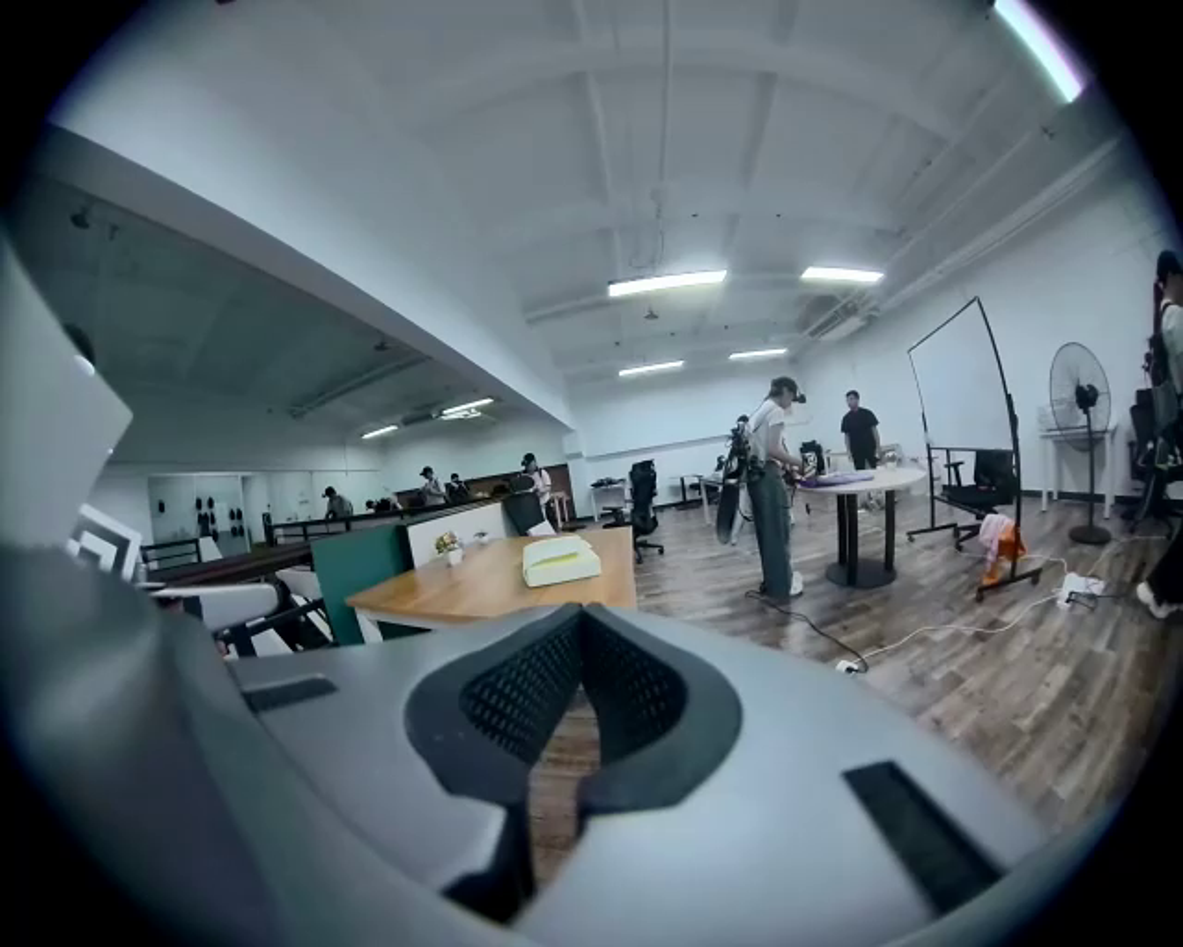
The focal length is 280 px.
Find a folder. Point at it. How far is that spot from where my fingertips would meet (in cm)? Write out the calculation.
Where the fingertips would meet: at (572, 598), depth ≈ 10.7 cm
Folder: at (559, 563), depth ≈ 84.9 cm
Ahead = object depth - fingertip depth = 84.9 - 10.7 = 74.2 cm
Right of the fingertips ≈ -8.8 cm
Down from the fingertips ≈ 24.9 cm
Straight-line distance = √(ahead² + right² + down²) = √(74.2² + (-8.8)² + 24.9²) = 78.8 cm
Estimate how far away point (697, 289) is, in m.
3.409
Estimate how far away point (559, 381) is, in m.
5.168
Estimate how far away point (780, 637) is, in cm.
124.6
